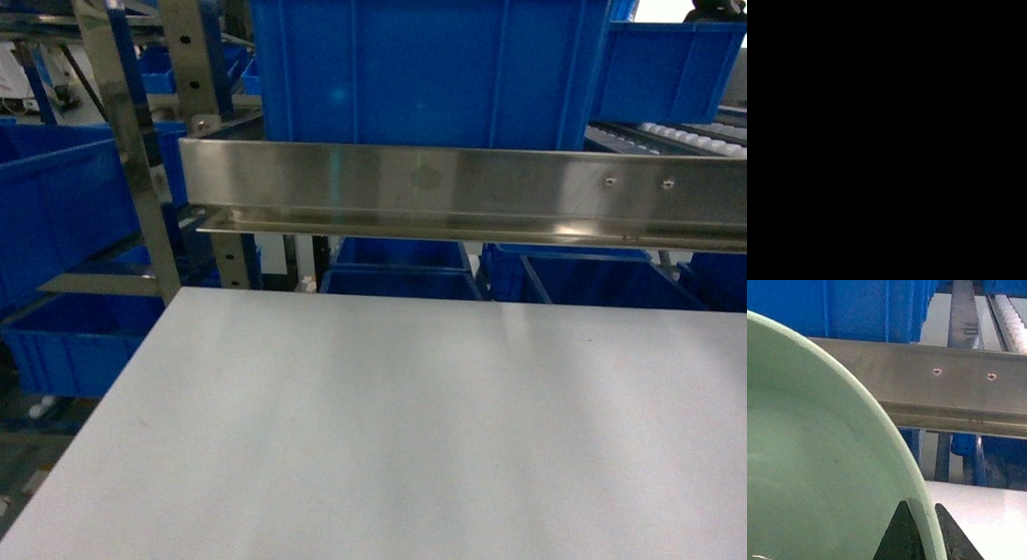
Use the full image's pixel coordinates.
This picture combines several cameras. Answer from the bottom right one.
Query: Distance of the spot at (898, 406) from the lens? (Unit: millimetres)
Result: 498mm
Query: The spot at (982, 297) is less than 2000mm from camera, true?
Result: yes
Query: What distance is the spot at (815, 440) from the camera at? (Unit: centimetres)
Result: 11.3cm
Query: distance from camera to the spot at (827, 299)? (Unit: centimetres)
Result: 45.4cm
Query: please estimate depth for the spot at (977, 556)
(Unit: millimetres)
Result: 78mm
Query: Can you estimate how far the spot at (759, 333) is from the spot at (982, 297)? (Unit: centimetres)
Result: 93.8cm
